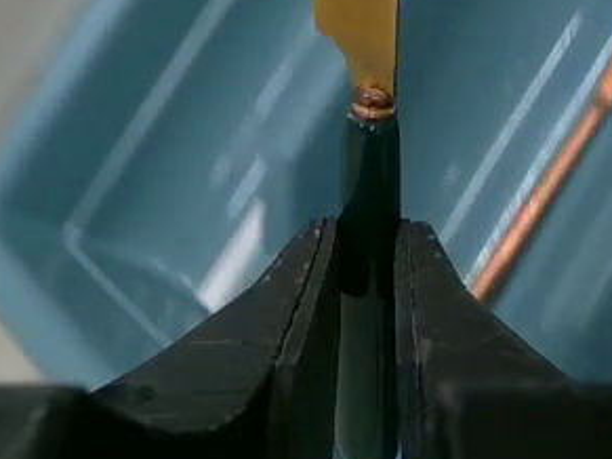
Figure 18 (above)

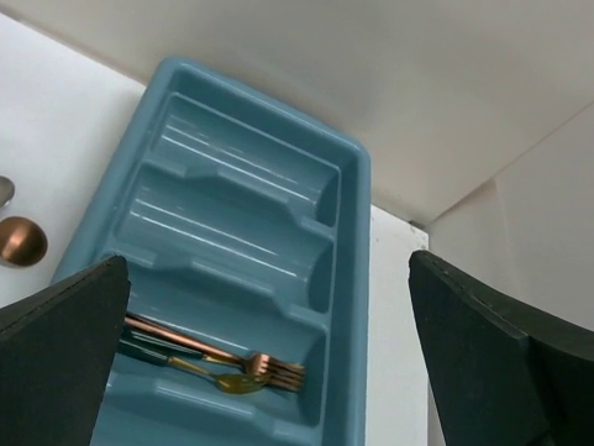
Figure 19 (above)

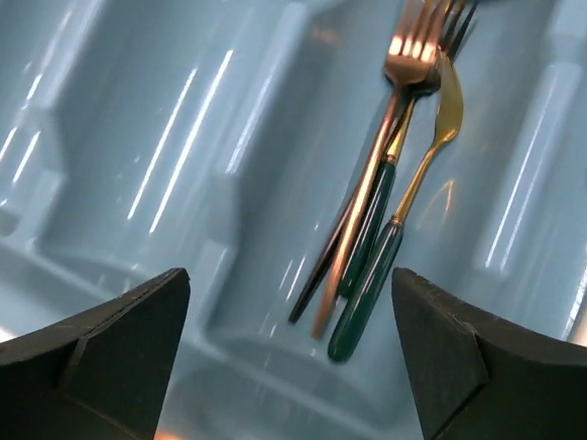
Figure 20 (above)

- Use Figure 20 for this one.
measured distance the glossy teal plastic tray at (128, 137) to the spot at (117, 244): 69 mm
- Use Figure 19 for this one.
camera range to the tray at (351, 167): 654 mm
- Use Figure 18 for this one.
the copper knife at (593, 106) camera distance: 277 mm
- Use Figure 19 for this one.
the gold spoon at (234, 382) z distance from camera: 490 mm
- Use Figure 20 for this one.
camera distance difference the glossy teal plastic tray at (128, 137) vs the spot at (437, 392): 159 mm
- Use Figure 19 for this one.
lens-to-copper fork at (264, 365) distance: 509 mm
